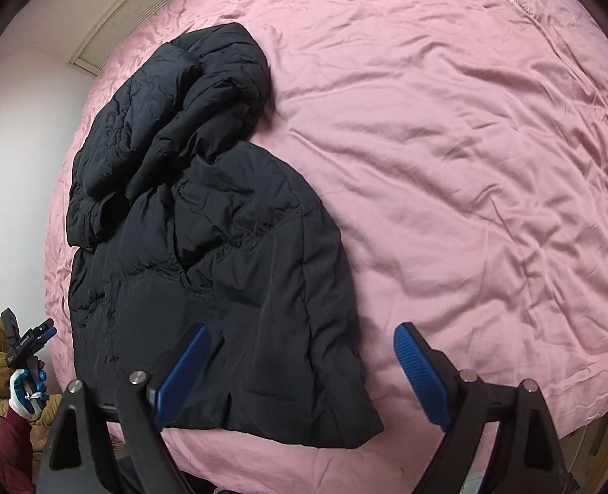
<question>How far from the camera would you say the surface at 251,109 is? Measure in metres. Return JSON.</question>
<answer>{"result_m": 0.279}</answer>
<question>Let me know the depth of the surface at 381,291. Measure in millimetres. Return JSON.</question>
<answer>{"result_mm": 226}</answer>
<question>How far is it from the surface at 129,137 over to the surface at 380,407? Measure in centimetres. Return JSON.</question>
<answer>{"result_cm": 44.3}</answer>
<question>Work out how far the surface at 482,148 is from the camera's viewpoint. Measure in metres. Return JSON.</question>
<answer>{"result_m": 0.198}</answer>
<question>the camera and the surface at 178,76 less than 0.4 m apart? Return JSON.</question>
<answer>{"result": true}</answer>
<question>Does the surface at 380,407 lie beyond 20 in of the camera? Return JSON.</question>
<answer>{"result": false}</answer>
